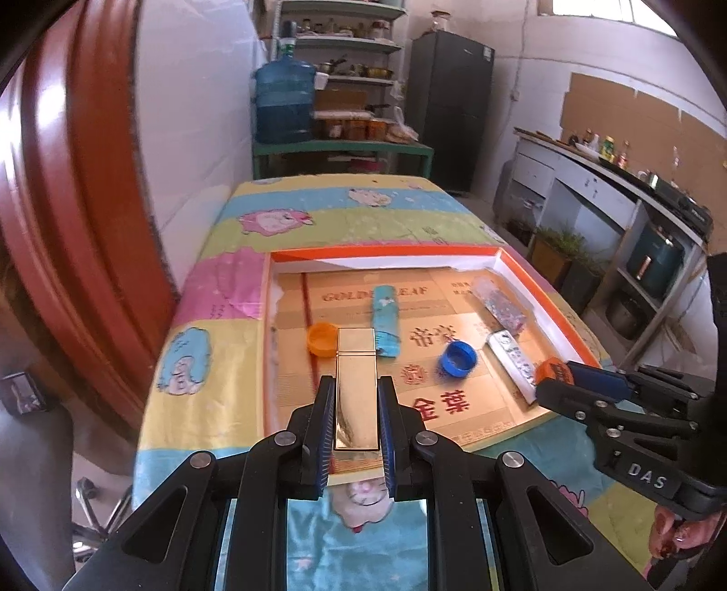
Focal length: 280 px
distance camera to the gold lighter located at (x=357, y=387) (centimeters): 11.5
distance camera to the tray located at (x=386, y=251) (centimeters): 31.5
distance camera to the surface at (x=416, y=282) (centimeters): 31.7
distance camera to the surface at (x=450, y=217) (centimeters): 48.7
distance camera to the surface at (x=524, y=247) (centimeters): 140.6
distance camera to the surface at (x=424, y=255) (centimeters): 32.7
